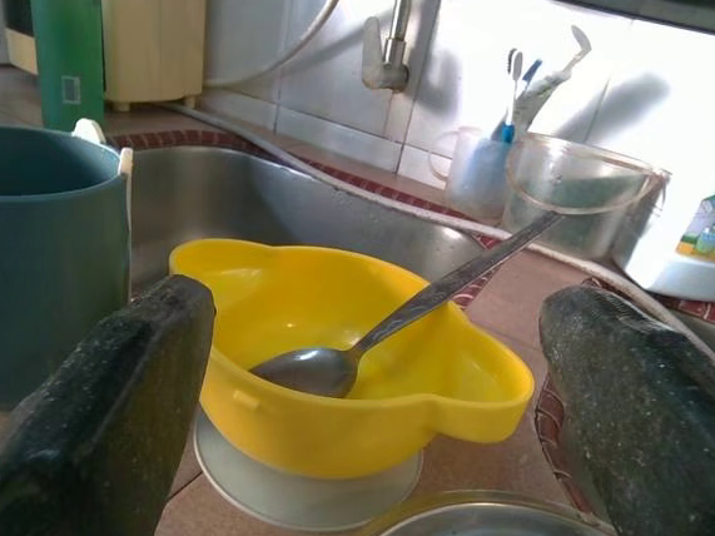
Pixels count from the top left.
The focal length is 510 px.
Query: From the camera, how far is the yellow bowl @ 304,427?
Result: Roughly 0.152 m.
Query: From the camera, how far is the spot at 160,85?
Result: Roughly 0.625 m.
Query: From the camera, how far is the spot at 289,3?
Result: Roughly 0.627 m.
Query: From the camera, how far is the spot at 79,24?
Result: Roughly 0.476 m.
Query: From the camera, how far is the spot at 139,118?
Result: Roughly 0.613 m.
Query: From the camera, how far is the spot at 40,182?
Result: Roughly 0.207 m.
